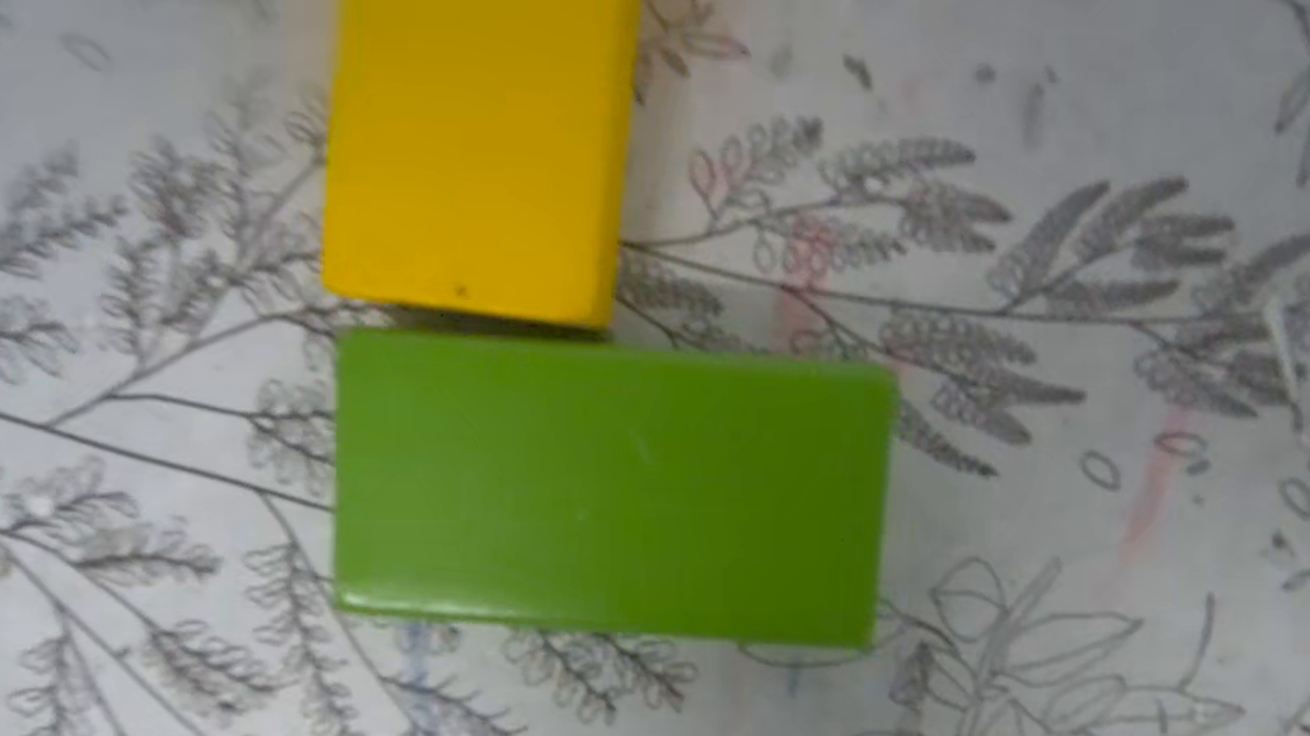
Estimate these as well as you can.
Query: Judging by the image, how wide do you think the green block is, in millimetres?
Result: 29 mm.
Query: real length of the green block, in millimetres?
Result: 59 mm.
